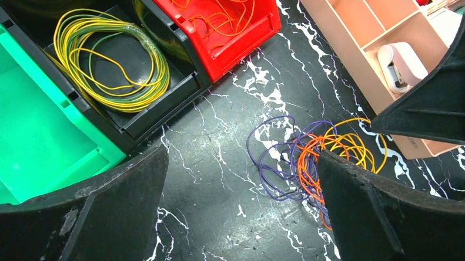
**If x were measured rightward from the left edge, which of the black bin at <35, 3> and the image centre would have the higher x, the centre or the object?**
The centre

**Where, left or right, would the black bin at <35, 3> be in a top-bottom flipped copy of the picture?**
Left

